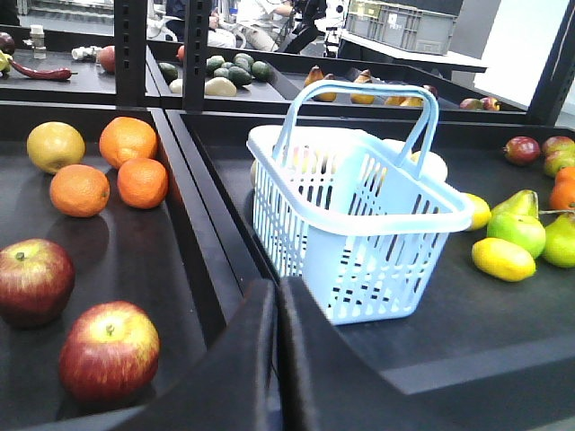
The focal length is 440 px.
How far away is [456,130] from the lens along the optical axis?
1183 mm

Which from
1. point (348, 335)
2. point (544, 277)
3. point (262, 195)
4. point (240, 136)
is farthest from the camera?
point (240, 136)

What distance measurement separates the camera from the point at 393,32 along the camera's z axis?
262.1 centimetres

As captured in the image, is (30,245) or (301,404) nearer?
(301,404)

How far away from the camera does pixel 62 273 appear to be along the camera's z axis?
1.396 feet

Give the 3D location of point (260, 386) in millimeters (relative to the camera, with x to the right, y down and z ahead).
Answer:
(-3, 30, 71)

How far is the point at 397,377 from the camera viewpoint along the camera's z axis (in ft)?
1.186

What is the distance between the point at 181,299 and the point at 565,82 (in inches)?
50.68

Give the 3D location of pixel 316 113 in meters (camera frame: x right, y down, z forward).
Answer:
(0.102, -0.214, 1.138)

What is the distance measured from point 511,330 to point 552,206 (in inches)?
18.09

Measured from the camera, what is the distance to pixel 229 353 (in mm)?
82

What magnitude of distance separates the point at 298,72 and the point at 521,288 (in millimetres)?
1362

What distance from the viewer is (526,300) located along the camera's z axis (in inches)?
24.07

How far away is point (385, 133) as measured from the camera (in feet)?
3.639

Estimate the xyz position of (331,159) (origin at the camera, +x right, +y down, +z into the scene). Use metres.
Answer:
(0.084, -0.058, 0.680)

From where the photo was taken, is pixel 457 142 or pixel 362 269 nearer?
pixel 362 269

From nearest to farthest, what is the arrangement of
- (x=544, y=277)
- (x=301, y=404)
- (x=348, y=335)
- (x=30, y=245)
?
1. (x=301, y=404)
2. (x=30, y=245)
3. (x=348, y=335)
4. (x=544, y=277)

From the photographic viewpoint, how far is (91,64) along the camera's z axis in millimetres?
1449

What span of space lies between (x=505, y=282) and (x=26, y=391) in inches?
23.64

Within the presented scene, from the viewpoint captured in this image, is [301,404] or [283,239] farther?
[283,239]

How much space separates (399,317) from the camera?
524mm

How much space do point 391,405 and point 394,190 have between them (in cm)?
53.5

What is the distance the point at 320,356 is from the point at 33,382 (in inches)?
15.56
